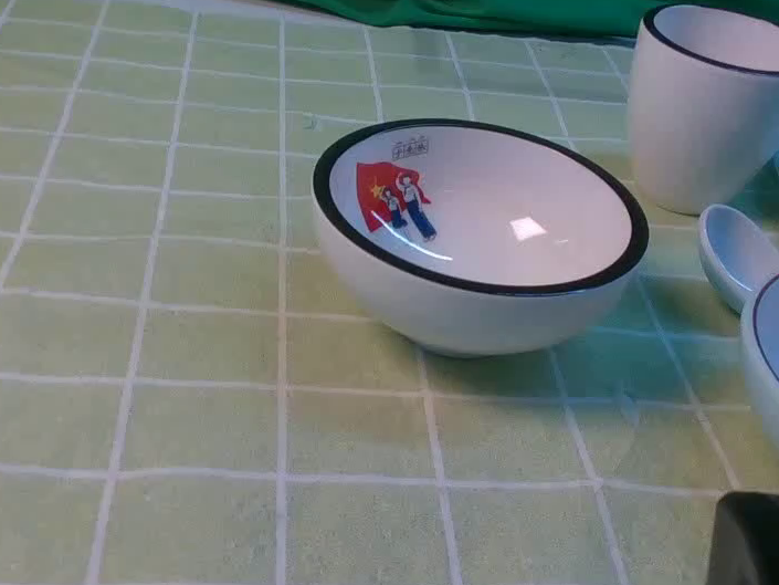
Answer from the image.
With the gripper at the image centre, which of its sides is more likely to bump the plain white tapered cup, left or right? right
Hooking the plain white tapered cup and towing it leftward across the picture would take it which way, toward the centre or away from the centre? toward the centre
